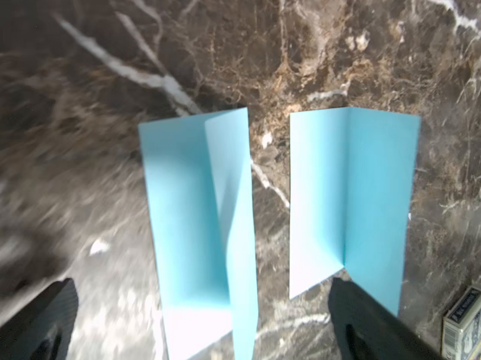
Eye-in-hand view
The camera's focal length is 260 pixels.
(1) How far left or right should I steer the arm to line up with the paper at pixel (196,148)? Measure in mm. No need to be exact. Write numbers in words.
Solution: Left four millimetres
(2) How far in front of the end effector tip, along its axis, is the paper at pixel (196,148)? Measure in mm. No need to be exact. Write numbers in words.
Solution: Fifty-four millimetres
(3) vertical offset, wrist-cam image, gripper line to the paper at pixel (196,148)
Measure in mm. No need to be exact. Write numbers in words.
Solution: Up twenty-seven millimetres
